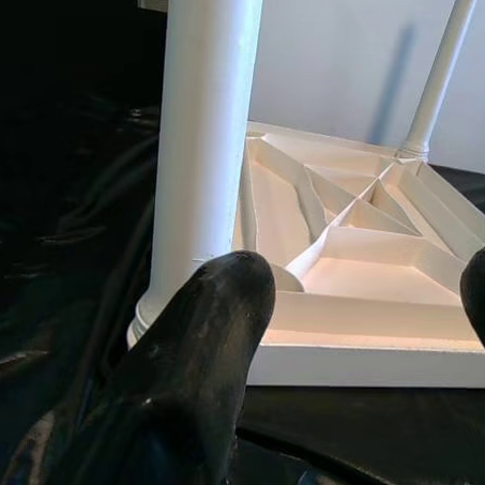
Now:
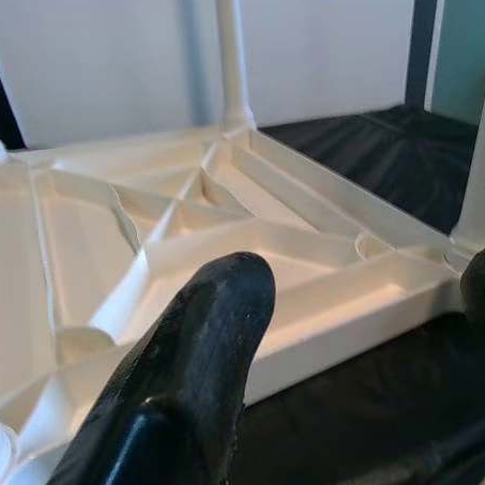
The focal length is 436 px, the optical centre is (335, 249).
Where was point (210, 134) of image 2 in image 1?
[388, 154]
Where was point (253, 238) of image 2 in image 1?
[413, 253]
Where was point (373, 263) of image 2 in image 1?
out of view
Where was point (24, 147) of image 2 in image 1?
hidden
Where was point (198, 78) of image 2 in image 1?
[388, 105]
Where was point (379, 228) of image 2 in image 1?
out of view
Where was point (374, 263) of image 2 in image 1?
out of view
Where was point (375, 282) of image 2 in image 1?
out of view
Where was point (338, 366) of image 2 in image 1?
[470, 390]
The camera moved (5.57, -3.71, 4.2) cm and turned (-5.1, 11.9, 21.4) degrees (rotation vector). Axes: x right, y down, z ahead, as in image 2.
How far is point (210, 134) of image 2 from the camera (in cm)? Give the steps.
In image 1: (388, 154)
Lens distortion: small
With the camera's turn undone = (388, 154) rotated by (5.1, -11.9, -21.4) degrees = (252, 116)
Disparity in x = 252 - 210 = 42 px
Pixels from centre = 252 - 335 = -83 px
Depth = (focal length * move right - pixels from centre * move ahead) / disparity = (436 * 5.57 - (-83) * 4.2) / 42 = (2428.52 - (-348.6)) / 42 = 2777.12 / 42 = 66.1 cm
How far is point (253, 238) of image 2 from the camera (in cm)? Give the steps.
In image 1: (413, 253)
Lens distortion: small
With the camera's turn undone = (413, 253) rotated by (5.1, -11.9, -21.4) degrees = (313, 203)
Disparity in x = 313 - 253 = 60 px
Pixels from centre = 313 - 335 = -22 px
Depth = (focal length * move right - pixels from centre * move ahead) / disparity = (436 * 5.57 - (-22) * 4.2) / 60 = (2428.52 - (-92.4)) / 60 = 2520.92 / 60 = 42.0 cm
